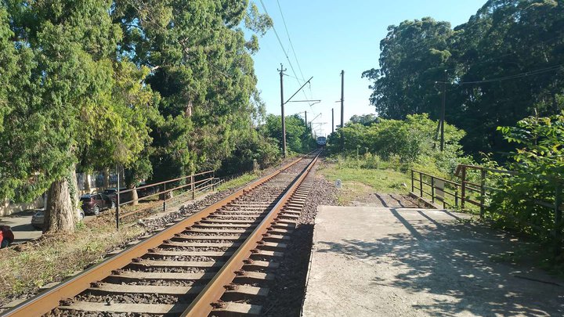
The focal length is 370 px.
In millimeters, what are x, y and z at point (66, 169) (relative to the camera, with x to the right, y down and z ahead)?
(-6326, 321, 10828)

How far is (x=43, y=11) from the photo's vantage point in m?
9.98

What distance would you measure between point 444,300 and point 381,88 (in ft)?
259

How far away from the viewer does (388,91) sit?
75.6 metres

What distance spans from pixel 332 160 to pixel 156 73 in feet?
66.0

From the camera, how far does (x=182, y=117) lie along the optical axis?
23000mm

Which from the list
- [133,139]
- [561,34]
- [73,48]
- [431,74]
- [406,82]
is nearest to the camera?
[73,48]

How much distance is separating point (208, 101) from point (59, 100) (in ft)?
61.3

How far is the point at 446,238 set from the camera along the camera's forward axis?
632 cm

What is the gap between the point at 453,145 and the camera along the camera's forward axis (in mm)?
35219

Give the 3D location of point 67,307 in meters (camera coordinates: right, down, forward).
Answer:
(-2.45, 1.70, 4.22)

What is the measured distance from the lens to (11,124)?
348 inches

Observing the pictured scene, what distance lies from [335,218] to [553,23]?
45.2m

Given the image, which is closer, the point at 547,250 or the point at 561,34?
the point at 547,250

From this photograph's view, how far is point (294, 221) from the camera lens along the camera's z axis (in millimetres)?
8562

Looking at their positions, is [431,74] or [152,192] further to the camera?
[431,74]

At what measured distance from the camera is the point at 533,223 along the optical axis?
5703mm

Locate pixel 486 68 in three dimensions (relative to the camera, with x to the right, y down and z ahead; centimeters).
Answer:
(2530, -1113, 4562)

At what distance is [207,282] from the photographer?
4922mm

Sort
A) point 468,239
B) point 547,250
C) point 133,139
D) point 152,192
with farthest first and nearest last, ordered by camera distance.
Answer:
point 152,192
point 133,139
point 468,239
point 547,250

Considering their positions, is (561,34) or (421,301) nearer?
(421,301)

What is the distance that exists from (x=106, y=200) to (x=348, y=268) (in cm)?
2582

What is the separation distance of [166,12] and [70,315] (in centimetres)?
1578
